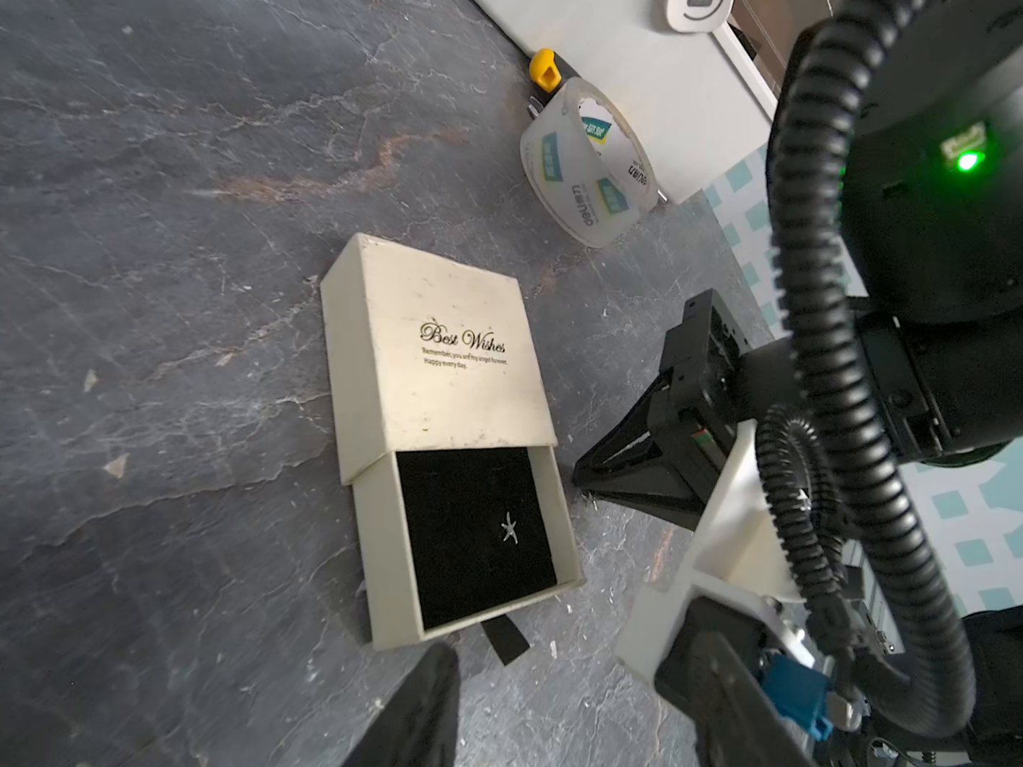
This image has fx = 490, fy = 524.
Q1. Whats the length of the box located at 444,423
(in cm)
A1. Roughly 13.3cm.

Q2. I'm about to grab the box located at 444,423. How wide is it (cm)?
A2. Somewhere near 8.3cm.

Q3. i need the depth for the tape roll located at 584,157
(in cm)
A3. Somewhere near 32.8cm.

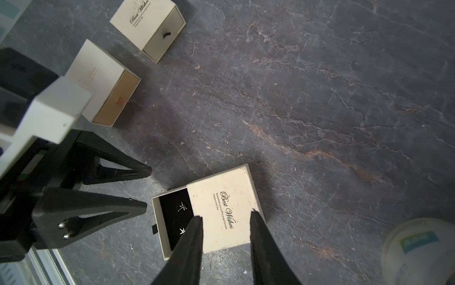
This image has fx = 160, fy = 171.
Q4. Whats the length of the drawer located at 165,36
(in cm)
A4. Roughly 7.5cm.

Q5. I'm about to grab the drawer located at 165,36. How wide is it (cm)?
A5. Somewhere near 2.7cm.

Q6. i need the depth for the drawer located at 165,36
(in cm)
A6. Somewhere near 24.2cm.

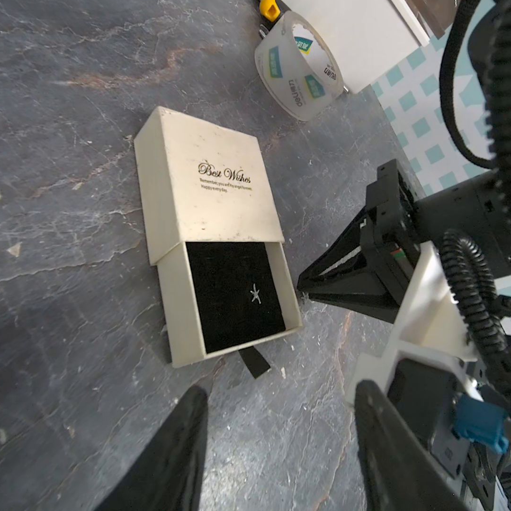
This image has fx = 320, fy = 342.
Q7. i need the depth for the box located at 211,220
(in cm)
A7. Somewhere near 17.7cm.

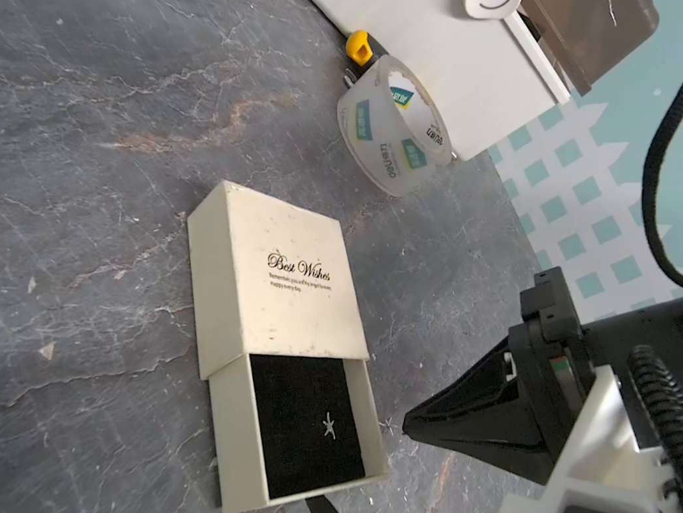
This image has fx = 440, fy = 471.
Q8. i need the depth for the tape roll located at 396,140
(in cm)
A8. Somewhere near 35.8cm.

